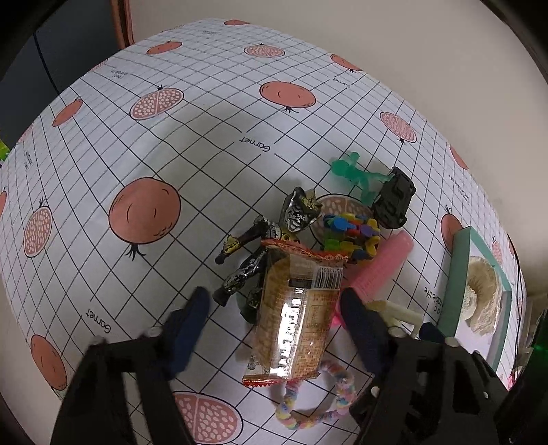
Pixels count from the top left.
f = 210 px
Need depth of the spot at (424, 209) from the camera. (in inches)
8.3 inches from the camera.
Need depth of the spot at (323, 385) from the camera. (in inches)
5.5 inches from the camera.
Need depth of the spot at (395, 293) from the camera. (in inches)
6.7 inches from the camera.
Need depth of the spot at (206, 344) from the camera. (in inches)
5.3 inches from the camera.
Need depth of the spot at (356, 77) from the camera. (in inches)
10.8 inches from the camera.
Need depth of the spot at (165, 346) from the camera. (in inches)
2.6 inches from the camera.
